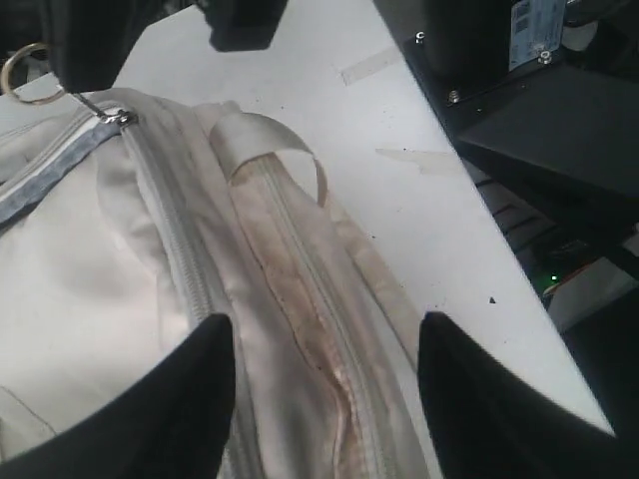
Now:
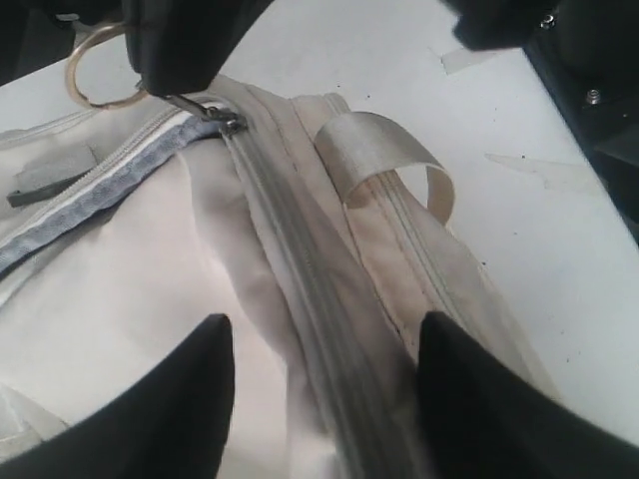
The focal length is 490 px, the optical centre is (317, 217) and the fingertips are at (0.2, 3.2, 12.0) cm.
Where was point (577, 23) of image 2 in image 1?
[439, 37]
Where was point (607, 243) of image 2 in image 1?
[467, 212]
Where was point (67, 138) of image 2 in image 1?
[6, 151]
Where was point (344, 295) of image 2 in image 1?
[204, 233]
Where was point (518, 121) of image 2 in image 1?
[401, 121]
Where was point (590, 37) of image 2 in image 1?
[443, 48]
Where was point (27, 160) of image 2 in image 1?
out of view
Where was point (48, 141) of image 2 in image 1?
out of view
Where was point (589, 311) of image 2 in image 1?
[453, 266]
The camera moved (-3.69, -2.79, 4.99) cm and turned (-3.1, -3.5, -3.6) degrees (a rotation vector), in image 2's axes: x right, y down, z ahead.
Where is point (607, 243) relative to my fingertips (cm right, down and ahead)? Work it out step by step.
In image 1: (467, 212)
Lens distortion: small
Corrected for the turn = (467, 212) rotated by (3.1, 3.5, 3.6) degrees = (502, 196)
Parallax in x = 502 − 607 = -105 px
Pixels from centre = 502 − 317 = 185 px
Depth = (focal length × move right − pixels from centre × move ahead) ÷ parallax = (490 × (-3.69) − 185 × 4.99) ÷ (-105) = (-1808.1 − 923.15) ÷ (-105) = -2731.25 ÷ (-105) = 26.0 cm
Right of the camera ≈ 15.2 cm
Down from the camera ≈ 1.4 cm
Offset = (right, down, depth) − fingertips = (15.2, 1.4, 26.0) − (0.2, 3.2, 12.0) = (15.0, -1.8, 14.0) cm
Is that point where the fingertips would close? no
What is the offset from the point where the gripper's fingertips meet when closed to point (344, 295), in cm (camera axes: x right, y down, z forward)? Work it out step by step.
In image 1: (204, 233)
Lens distortion: small
Corrected for the turn = (204, 233) rotated by (3.1, 3.5, 3.6) degrees = (235, 200)
Parallax in x = 235 − 344 = -109 px
Pixels from centre = 235 − 317 = -82 px
Depth = (focal length × move right − pixels from centre × move ahead) ÷ parallax = (490 × (-3.69) − (-82) × 4.99) ÷ (-109) = (-1808.1 − (-409.18)) ÷ (-109) = -1398.92 ÷ (-109) = 12.8 cm
Right of the camera = (x − centre x) × depth ÷ focal length = (344 − 317) × 12.8 ÷ 490 = 0.7 cm
Down from the camera = (y − centre y) × depth ÷ focal length = (295 − 217) × 12.8 ÷ 490 = 2.0 cm
Offset = (right, down, depth) − fingertips = (0.7, 2.0, 12.8) − (0.2, 3.2, 12.0) = (0.5, -1.2, 0.8) cm
Is that point where the fingertips would close? maybe
